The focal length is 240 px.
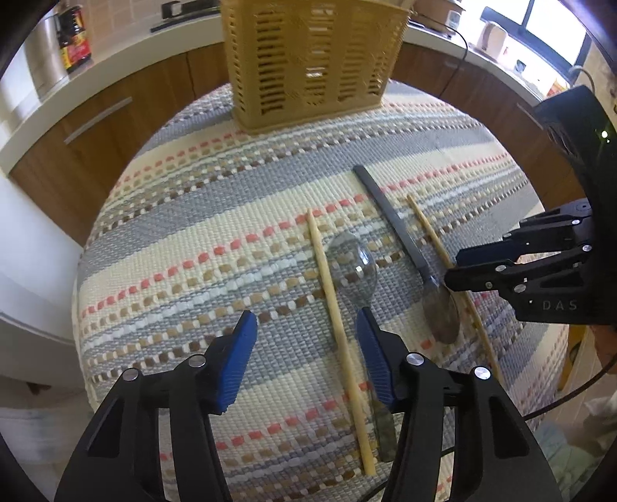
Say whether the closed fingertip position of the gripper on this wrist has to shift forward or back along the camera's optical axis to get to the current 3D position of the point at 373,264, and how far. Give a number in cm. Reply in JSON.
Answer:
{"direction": "forward", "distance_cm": 3.6}

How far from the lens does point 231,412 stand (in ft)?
0.393

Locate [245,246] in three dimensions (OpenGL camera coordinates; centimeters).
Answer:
(-4.5, 0.7, -16.5)

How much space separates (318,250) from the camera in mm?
166

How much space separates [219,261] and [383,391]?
0.435ft

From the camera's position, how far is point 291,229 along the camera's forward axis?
17.3 centimetres

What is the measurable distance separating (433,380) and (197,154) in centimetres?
24.6

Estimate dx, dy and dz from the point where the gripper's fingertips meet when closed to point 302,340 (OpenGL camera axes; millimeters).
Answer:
(-3, -18, -12)

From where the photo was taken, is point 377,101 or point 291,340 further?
point 377,101

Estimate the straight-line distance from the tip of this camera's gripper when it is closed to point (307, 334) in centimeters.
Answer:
2.0

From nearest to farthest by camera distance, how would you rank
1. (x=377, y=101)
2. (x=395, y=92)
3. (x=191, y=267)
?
(x=191, y=267), (x=377, y=101), (x=395, y=92)

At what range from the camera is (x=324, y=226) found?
0.175 meters

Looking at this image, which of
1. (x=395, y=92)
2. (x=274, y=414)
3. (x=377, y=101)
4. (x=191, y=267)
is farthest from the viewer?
(x=395, y=92)

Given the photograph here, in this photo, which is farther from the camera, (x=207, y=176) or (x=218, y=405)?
(x=207, y=176)

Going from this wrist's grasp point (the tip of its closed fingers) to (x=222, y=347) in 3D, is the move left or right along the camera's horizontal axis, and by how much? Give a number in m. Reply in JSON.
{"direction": "left", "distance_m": 0.034}

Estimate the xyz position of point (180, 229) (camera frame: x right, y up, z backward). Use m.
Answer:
(-0.101, 0.022, -0.166)

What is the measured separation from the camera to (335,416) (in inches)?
4.87

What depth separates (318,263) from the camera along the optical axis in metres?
0.163

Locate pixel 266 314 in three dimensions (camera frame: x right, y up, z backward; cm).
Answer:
(-2.7, -3.7, -14.7)

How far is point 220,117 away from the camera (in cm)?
22.5

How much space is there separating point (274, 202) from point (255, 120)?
97mm

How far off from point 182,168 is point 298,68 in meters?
0.142

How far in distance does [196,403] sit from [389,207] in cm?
18.4

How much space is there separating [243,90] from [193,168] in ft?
0.283

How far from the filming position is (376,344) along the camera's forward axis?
0.285ft

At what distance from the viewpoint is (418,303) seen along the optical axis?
0.157 m
